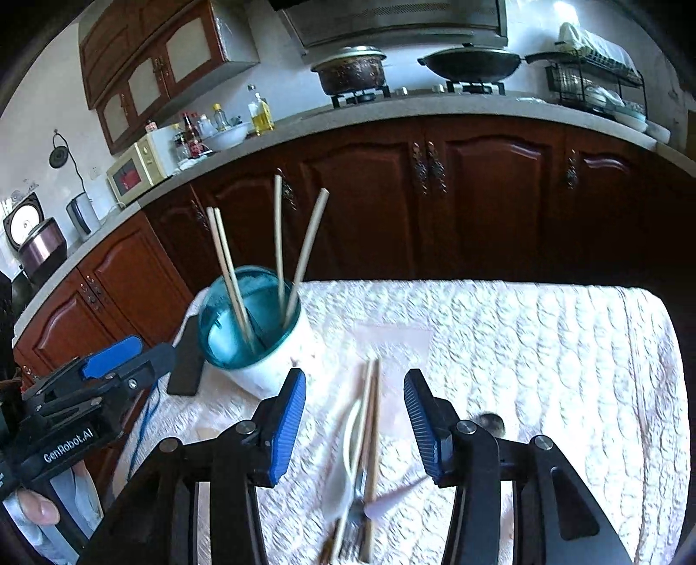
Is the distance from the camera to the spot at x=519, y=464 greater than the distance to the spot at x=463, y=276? No
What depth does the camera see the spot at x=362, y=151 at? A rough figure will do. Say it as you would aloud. Six hundred twenty-six millimetres
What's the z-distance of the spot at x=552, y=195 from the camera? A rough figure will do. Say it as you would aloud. Five hundred forty-six millimetres
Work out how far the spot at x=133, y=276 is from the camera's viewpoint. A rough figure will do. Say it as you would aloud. Eight hundred ninety-three millimetres
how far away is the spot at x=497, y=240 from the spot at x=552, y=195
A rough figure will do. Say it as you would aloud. Two hundred thirty millimetres
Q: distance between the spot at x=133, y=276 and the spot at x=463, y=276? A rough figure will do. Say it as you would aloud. One thousand three hundred thirty-seven millimetres
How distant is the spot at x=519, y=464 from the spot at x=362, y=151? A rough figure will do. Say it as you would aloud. Seven hundred thirty-three millimetres
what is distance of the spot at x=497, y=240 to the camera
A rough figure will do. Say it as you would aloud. Seven hundred four millimetres
